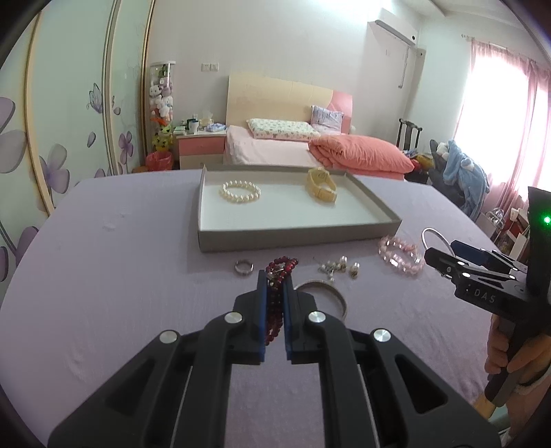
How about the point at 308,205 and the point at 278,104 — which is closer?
the point at 308,205

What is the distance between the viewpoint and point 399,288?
0.803 ft

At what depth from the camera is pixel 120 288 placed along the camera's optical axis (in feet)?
0.610

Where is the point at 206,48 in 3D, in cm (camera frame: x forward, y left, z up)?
(145.9, 67.8, 173.4)

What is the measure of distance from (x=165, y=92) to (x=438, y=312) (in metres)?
2.218

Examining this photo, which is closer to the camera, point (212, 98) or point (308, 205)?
point (308, 205)

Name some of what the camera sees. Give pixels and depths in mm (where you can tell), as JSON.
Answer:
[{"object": "bed", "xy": [310, 144], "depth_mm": 1646}, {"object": "pink bead bracelet", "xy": [399, 253]}, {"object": "nightstand", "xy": [200, 146], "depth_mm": 1771}, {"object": "dark red bead necklace", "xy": [280, 267]}, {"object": "pearl bracelet", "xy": [240, 192]}, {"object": "yellow watch", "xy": [321, 186]}]

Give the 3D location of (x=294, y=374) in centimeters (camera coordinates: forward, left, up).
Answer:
(15.2, -1.7, -13.1)

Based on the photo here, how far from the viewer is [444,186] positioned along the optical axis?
1.591m

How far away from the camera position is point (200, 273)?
0.750ft

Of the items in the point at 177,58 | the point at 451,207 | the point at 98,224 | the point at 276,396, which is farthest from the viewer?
the point at 177,58

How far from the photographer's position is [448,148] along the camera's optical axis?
60.65 inches

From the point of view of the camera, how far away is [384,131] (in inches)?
103.16

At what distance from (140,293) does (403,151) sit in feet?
9.498

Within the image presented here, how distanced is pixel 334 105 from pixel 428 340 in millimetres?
2559

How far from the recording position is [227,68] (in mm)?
1668

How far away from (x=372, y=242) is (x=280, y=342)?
226 mm

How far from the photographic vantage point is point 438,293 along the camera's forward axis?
0.241 metres
